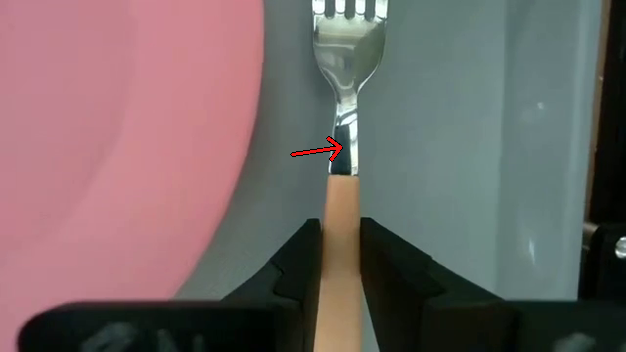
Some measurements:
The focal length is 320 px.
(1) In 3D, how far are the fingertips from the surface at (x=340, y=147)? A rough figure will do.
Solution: The fingertips are 0.03 m from the surface at (x=340, y=147).
